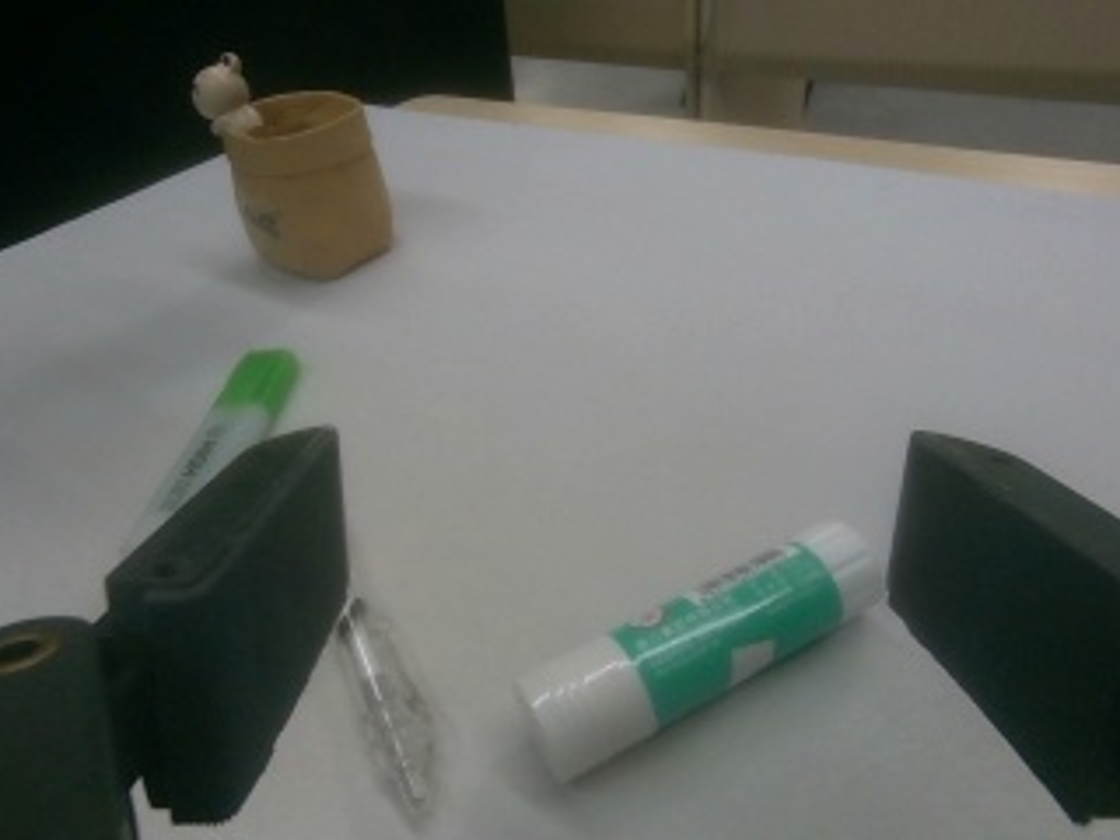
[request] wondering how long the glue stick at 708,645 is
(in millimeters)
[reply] 95mm.
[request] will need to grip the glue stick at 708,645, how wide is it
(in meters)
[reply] 0.024m.
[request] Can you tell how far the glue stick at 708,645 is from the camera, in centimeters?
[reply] 17.9cm.
